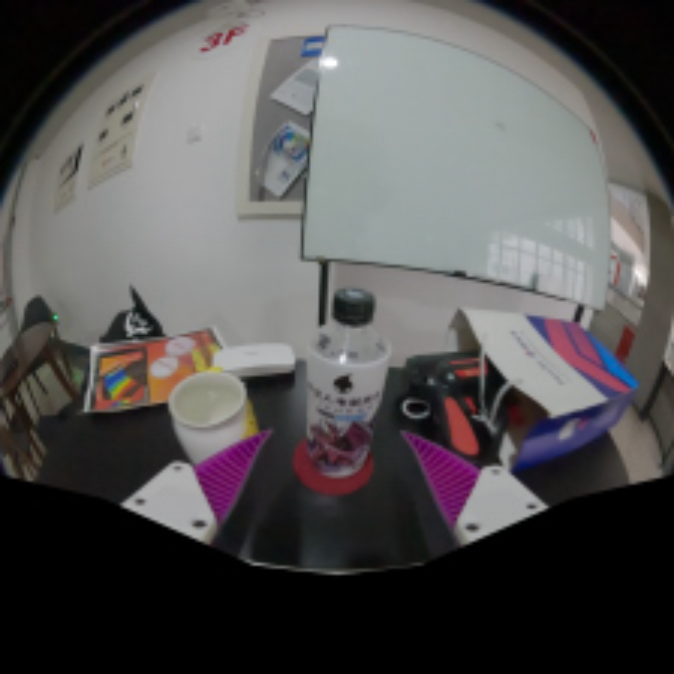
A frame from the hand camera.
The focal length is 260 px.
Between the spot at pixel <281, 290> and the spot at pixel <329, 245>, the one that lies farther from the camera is the spot at pixel <281, 290>.
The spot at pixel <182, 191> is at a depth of 94 cm.
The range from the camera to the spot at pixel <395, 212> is 59 cm.
